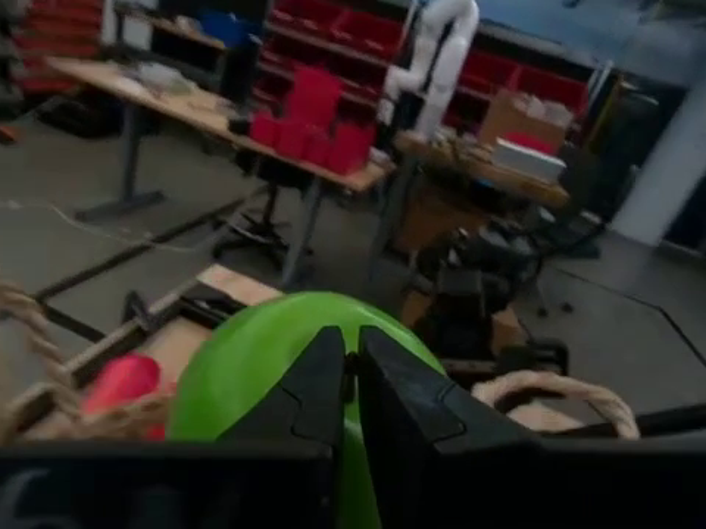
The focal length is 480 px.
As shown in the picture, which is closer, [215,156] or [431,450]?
[431,450]

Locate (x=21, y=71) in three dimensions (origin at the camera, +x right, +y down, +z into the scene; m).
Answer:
(-2.829, -1.653, 3.798)

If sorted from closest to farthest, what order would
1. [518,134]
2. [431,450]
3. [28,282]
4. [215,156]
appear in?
1. [431,450]
2. [28,282]
3. [518,134]
4. [215,156]

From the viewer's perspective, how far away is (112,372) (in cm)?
49.3

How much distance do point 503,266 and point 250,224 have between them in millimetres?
2723

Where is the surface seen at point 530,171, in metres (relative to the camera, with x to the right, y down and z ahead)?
(0.814, -0.432, 2.290)

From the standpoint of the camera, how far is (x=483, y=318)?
1.571ft

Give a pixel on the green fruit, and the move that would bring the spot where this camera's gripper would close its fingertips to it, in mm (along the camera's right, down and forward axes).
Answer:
(255, 366), offset (-22, 2, -6)

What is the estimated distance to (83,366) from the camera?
1.724ft

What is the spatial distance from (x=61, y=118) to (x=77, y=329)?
286.4cm

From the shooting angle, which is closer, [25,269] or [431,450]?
[431,450]

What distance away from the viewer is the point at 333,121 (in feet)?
7.120

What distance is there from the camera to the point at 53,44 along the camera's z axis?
398.0cm

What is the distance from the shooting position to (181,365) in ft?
1.984

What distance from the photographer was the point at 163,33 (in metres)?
4.530

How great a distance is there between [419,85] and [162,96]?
4.405 ft

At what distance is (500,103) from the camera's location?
8.989ft

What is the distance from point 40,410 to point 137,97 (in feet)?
7.442
